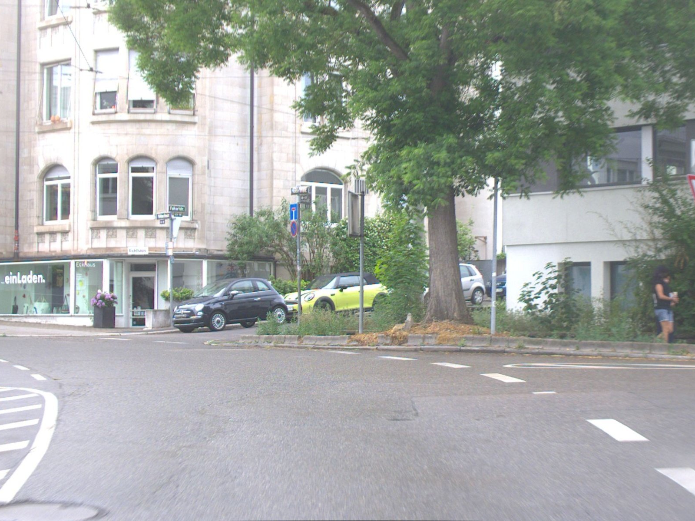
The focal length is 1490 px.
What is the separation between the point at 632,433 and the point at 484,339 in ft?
48.4

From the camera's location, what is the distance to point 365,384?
18.3 m

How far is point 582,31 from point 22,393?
43.3 feet

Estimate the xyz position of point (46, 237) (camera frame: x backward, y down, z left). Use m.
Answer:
(-53.39, -0.81, 10.79)

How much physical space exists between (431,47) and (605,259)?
39.1 feet

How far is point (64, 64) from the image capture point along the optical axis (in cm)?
5323

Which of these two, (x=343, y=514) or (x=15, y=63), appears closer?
(x=343, y=514)

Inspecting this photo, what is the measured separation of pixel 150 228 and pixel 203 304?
804 centimetres

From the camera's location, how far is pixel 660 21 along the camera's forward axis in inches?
1083

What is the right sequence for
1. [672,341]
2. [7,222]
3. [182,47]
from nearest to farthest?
[672,341], [182,47], [7,222]

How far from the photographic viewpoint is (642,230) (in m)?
34.9

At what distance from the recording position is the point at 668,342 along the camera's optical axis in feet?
86.7

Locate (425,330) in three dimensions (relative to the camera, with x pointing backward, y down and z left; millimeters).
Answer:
(-28068, 1311, -1480)

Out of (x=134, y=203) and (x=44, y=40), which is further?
(x=44, y=40)

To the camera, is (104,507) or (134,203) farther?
(134,203)

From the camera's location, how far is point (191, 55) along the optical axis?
121 ft

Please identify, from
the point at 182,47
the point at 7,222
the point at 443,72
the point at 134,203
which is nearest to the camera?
the point at 443,72

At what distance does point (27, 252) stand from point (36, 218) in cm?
128

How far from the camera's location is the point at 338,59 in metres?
30.6

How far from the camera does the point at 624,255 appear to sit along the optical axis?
1393 inches

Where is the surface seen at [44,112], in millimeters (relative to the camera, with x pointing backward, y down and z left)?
(-53687, -5299, 10911)

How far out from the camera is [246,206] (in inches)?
2050

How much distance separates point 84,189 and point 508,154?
28.0 meters
